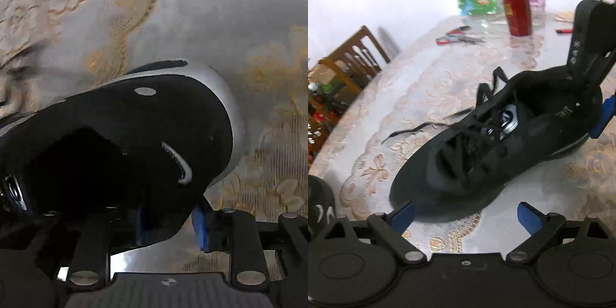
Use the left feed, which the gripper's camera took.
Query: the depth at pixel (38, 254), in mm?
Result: It's roughly 65 millimetres from the lens.
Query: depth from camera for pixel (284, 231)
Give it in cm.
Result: Looks like 8 centimetres.
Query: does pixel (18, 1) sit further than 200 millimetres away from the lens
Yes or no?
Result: yes
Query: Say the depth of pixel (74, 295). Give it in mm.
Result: Maybe 52 millimetres.
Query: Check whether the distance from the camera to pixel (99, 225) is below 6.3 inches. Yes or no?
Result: yes
